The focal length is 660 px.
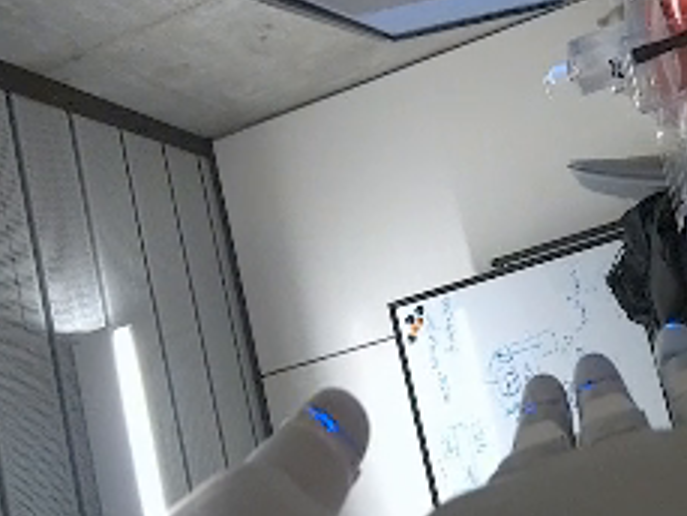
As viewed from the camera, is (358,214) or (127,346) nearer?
(127,346)

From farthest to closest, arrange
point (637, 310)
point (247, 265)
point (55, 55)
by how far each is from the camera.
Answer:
point (247, 265)
point (55, 55)
point (637, 310)

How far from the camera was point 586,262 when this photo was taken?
6.229ft

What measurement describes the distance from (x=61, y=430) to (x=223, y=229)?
3.348 feet

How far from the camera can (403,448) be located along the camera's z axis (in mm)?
2365

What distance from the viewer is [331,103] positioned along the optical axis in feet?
8.475

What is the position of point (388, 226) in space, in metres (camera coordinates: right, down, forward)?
(0.185, -0.105, 2.456)

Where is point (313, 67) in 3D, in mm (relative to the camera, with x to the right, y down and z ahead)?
(-77, -601, 2366)

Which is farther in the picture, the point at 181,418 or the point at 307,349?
the point at 307,349

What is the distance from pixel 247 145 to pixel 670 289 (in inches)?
69.22

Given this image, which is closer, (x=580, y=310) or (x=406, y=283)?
(x=580, y=310)

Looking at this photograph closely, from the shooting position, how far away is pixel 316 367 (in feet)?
8.281

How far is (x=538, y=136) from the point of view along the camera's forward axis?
225.9cm

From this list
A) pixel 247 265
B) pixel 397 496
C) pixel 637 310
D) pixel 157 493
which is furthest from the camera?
pixel 247 265

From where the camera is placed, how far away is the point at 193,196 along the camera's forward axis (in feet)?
8.473

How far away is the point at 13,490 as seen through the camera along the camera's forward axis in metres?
1.685

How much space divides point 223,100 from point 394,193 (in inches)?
25.98

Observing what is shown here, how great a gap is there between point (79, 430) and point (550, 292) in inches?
52.03

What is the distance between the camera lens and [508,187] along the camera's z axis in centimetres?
228.9

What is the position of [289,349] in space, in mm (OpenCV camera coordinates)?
(-173, 315, 2575)

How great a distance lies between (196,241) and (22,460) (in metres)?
0.957

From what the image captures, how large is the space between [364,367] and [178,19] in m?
1.197

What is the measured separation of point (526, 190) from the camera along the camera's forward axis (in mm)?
2262
